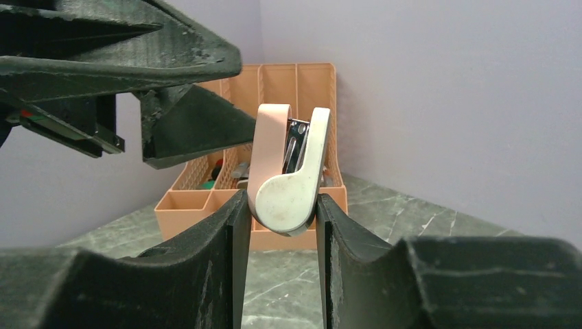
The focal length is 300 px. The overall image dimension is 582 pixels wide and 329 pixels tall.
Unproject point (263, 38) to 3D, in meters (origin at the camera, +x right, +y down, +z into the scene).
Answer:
(-0.093, -0.347, 0.828)

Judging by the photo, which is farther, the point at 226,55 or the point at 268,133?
the point at 268,133

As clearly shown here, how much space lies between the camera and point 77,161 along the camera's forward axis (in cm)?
56.2

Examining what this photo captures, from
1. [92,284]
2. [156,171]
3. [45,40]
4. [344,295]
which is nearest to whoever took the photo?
[92,284]

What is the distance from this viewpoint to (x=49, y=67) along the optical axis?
3.78 inches

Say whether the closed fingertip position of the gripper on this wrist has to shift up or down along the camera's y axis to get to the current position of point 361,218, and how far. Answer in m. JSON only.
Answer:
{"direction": "down", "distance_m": 0.094}

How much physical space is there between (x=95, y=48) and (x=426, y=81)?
1.926 feet

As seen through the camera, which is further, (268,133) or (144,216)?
(144,216)

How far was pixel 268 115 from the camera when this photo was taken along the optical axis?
0.487 ft

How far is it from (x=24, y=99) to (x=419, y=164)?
652 millimetres

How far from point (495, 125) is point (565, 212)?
0.601 ft

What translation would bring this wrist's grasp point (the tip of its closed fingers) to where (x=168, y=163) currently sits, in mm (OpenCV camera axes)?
(-76, -18, 40)

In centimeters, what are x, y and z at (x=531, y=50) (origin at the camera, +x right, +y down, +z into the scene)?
(37.0, -17.7, 46.3)

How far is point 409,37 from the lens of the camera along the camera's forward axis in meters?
0.577

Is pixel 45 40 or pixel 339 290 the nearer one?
pixel 339 290

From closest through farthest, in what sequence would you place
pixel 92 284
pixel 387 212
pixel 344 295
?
1. pixel 92 284
2. pixel 344 295
3. pixel 387 212

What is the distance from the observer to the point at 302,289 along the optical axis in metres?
0.448

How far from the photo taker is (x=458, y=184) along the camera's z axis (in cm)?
60.2

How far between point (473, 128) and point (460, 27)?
0.599 ft

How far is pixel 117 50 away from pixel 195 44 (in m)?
0.029

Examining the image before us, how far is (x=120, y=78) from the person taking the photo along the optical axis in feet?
0.347

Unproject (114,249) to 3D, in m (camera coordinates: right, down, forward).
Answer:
(-0.331, 0.157, 0.538)

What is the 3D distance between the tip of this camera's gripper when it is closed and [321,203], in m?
0.029

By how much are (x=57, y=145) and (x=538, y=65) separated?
2.701ft

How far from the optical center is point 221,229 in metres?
0.094

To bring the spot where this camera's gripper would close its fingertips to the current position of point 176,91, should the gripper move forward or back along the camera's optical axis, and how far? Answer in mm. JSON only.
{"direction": "forward", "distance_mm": 42}

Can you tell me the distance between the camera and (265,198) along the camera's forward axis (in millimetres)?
133
